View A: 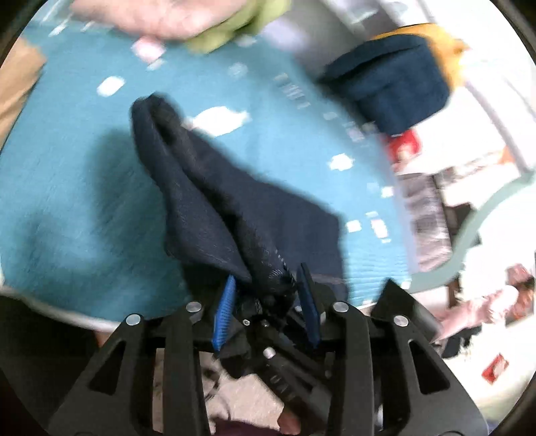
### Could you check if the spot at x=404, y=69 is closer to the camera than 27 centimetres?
no

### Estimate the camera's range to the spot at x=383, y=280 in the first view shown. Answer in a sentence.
The spot at x=383, y=280 in the first view shown lies at roughly 63.2 centimetres from the camera.

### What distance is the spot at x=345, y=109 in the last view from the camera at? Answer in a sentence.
The image puts the spot at x=345, y=109 in the last view at a depth of 110.0 centimetres.

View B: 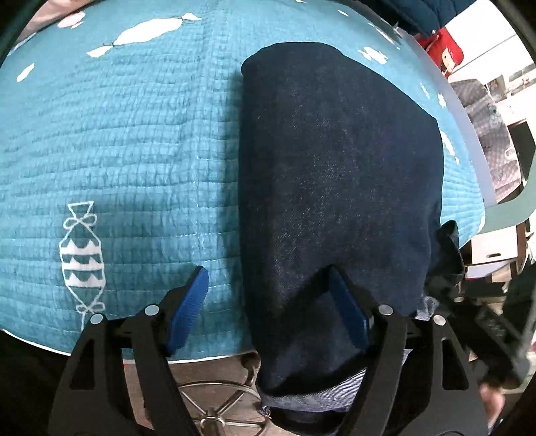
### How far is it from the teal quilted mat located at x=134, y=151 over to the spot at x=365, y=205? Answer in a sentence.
The actual distance between the teal quilted mat located at x=134, y=151 and the spot at x=365, y=205 is close to 17.7 centimetres.

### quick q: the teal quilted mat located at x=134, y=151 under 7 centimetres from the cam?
no

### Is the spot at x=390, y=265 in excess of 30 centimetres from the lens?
no

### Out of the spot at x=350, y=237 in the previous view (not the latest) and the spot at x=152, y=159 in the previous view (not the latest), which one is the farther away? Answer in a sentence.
Between the spot at x=350, y=237 in the previous view (not the latest) and the spot at x=152, y=159 in the previous view (not the latest), the object deeper in the scene is the spot at x=350, y=237 in the previous view (not the latest).

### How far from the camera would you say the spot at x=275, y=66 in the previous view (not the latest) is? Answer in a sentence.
The spot at x=275, y=66 in the previous view (not the latest) lies at roughly 68.7 centimetres from the camera.

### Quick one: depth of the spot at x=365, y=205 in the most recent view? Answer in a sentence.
The distance from the camera to the spot at x=365, y=205 in the most recent view is 13.8 centimetres.

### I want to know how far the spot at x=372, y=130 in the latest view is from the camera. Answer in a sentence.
Looking through the camera, the spot at x=372, y=130 in the latest view is about 14.8 centimetres away.

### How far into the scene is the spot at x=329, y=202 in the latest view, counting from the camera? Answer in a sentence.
The spot at x=329, y=202 in the latest view appears at a camera distance of 12.7 centimetres.

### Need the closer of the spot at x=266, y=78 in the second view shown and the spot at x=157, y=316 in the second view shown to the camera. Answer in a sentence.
In the comparison between the spot at x=266, y=78 in the second view shown and the spot at x=157, y=316 in the second view shown, the closer to the camera is the spot at x=157, y=316 in the second view shown.

